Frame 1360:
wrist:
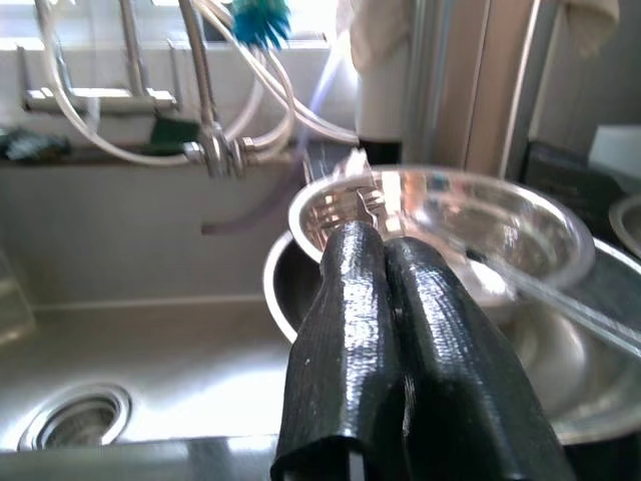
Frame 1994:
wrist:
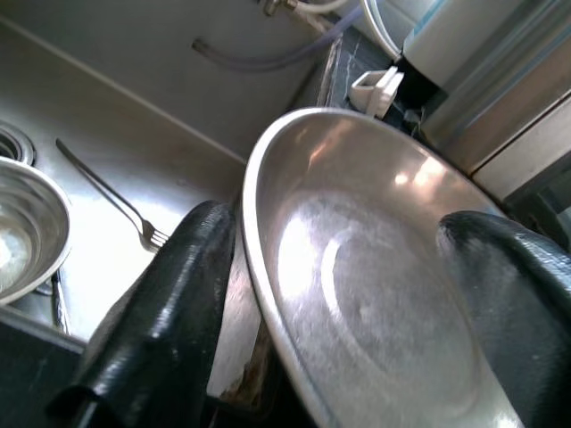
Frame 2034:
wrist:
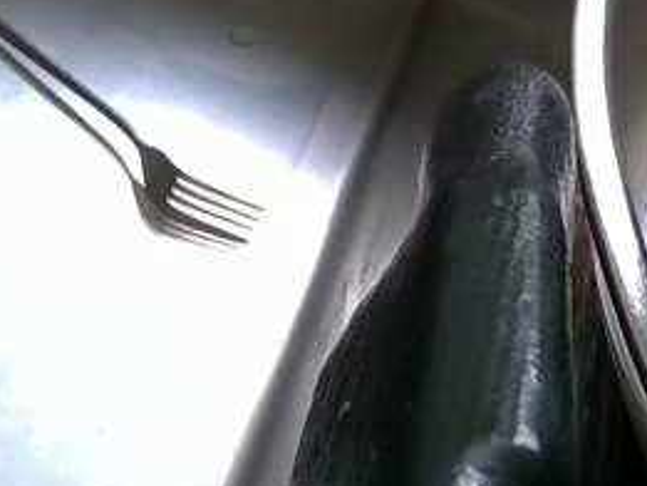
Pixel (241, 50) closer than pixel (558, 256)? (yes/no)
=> No
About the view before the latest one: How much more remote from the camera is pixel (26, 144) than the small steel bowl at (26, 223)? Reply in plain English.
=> That's about 7.1 centimetres.
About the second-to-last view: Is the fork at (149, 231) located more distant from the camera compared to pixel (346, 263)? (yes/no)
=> Yes
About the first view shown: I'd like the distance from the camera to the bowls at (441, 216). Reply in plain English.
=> That's 25.2 centimetres.
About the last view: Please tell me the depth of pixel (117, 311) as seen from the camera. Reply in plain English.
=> 39.1 centimetres or so.
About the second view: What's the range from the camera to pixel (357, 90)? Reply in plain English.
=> Depth: 29.3 centimetres.
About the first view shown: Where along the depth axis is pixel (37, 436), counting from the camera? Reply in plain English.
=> Estimated at 43.6 centimetres.
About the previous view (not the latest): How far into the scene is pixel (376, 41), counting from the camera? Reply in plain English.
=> 39.8 centimetres or so.
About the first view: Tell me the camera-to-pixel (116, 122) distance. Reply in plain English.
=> Roughly 53.7 centimetres from the viewpoint.
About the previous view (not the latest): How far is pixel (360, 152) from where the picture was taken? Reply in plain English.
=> Roughly 18.9 centimetres from the viewpoint.
